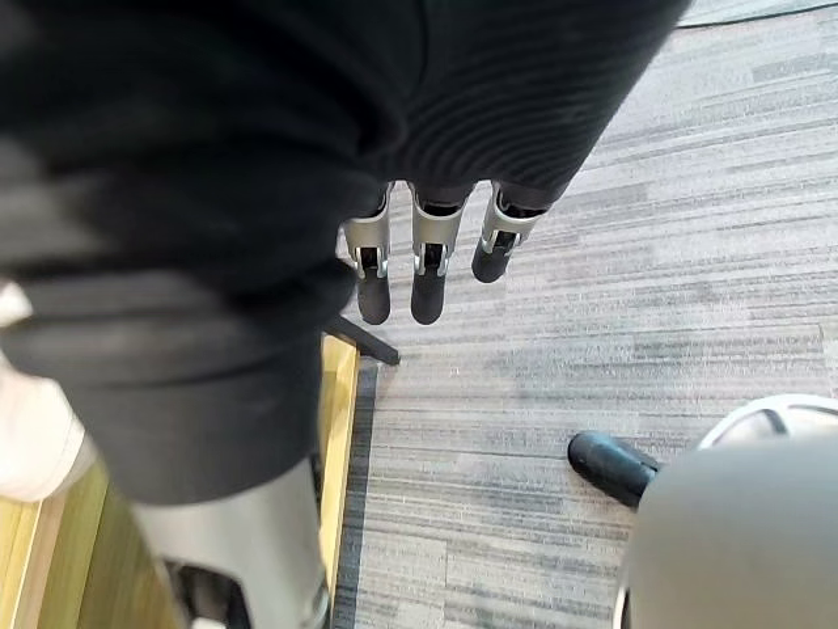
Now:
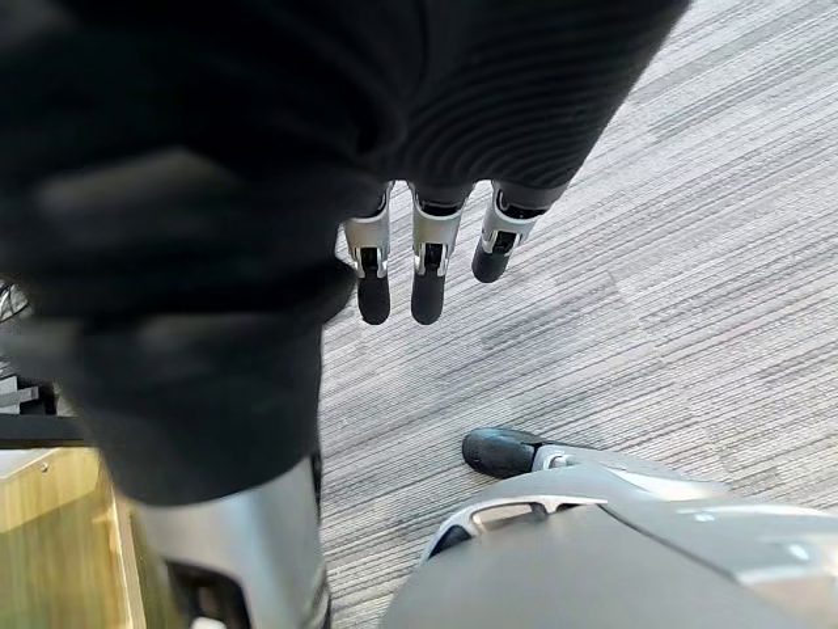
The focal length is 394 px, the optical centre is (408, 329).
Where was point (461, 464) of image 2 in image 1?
[562, 457]
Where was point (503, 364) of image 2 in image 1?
[648, 379]
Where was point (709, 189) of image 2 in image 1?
out of view
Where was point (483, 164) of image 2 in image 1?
on the gripper
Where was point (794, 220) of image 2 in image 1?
out of view
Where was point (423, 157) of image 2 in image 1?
on the gripper
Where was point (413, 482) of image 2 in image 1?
[504, 454]
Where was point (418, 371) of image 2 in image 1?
[549, 352]
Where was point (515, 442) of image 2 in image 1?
[634, 460]
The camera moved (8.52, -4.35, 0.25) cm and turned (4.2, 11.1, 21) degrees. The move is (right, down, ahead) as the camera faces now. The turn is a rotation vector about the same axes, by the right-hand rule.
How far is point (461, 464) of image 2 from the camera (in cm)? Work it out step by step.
Match in image 1: (562, 457)
Lens distortion: small
Without the rotation = (562, 457) rotated by (-4.2, -11.1, -21) degrees = (521, 432)
Disparity in x = 521 - 461 = 60 px
Pixels from centre = 521 - 408 = 113 px
Depth = (focal length * move right - pixels from centre * move ahead) / disparity = (394 * 8.52 - 113 * 0.25) / 60 = (3356.88 - 28.25) / 60 = 3328.63 / 60 = 55.5 cm
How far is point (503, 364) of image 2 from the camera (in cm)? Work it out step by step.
Match in image 1: (648, 379)
Lens distortion: small
Without the rotation = (648, 379) rotated by (-4.2, -11.1, -21) degrees = (562, 333)
Disparity in x = 562 - 503 = 59 px
Pixels from centre = 562 - 408 = 154 px
Depth = (focal length * move right - pixels from centre * move ahead) / disparity = (394 * 8.52 - 154 * 0.25) / 59 = (3356.88 - 38.5) / 59 = 3318.38 / 59 = 56.2 cm
